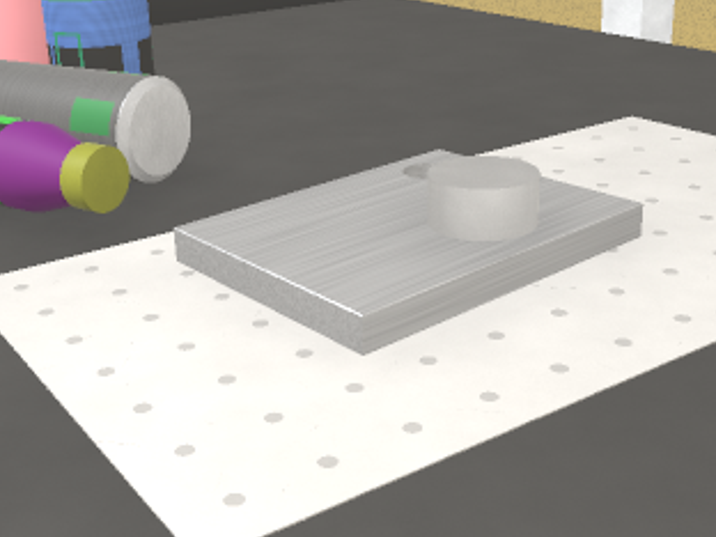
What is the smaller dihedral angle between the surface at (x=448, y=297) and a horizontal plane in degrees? approximately 89 degrees
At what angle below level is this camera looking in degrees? approximately 23 degrees
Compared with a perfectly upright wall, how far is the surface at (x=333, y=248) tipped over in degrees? approximately 90 degrees
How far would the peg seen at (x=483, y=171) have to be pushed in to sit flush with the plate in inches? approximately 0.8in
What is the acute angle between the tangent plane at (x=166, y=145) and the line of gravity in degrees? approximately 0 degrees
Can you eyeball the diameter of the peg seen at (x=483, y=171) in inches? approximately 1.7in
